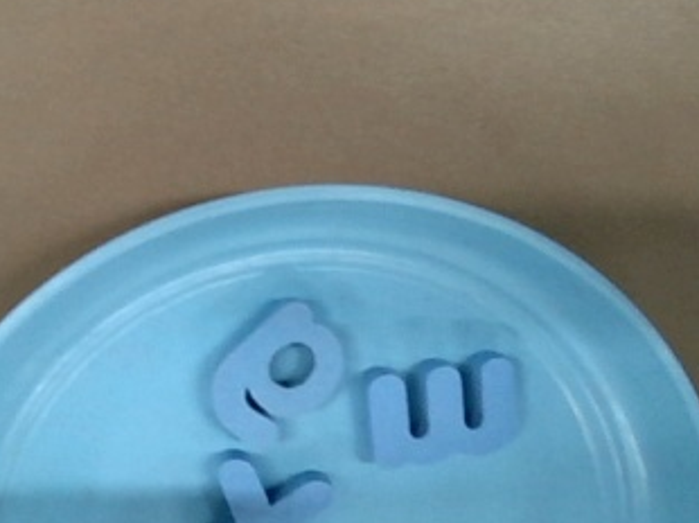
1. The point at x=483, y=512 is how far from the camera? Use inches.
Maybe 8.9 inches.
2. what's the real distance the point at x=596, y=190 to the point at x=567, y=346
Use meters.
About 0.039 meters, straight-line.
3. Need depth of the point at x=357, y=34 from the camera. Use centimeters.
The camera is 20.3 centimeters from the point at x=357, y=34.
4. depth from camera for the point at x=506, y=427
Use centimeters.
21.5 centimeters from the camera.
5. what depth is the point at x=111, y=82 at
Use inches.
7.6 inches.
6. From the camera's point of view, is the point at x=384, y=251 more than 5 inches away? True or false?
true
